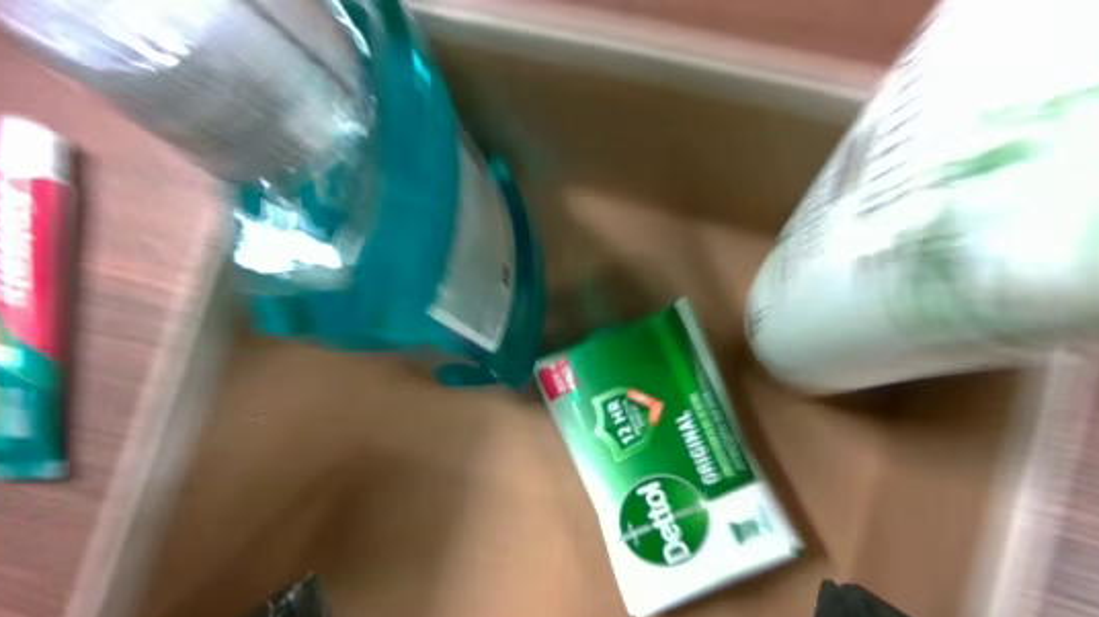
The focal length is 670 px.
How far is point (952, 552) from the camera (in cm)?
14.6
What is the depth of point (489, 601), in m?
0.237
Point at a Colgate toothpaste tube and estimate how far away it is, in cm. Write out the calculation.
Location: (31, 195)
Edge pixels: (22, 478), (31, 121)
Apparent span = sqrt((31 - 22)**2 + (478 - 121)**2) = 357 px
Physical span ~ 14.5 cm
Distance = focal length * physical span / apparent span = 670 * 14.5 / 357 = 27.2 cm
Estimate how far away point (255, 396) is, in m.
0.260
